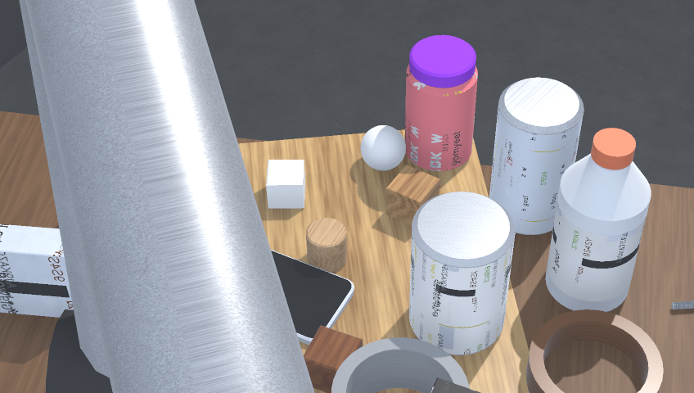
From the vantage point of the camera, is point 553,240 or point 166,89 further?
point 553,240

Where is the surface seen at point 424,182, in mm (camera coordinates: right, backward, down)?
(65, -981, -11)

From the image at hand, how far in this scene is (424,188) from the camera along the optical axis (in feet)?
3.203

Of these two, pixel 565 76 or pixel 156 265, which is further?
pixel 565 76

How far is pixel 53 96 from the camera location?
46.7cm

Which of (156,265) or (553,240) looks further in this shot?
(553,240)

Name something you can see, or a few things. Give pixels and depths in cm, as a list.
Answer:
- cube (286,183): 98.7 cm

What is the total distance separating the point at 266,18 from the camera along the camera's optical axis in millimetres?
2619

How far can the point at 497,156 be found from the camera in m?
0.943

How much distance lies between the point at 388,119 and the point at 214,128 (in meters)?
1.934

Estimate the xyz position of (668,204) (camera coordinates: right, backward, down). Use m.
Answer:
(0.274, -1.004, 0.007)

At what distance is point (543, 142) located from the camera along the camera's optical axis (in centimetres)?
90.2

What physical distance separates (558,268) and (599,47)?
5.584 ft

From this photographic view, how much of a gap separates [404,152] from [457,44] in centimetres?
10.7

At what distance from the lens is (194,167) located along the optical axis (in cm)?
43.2

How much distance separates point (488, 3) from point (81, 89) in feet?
7.429

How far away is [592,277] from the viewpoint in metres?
0.892

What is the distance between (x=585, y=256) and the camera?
2.883 feet
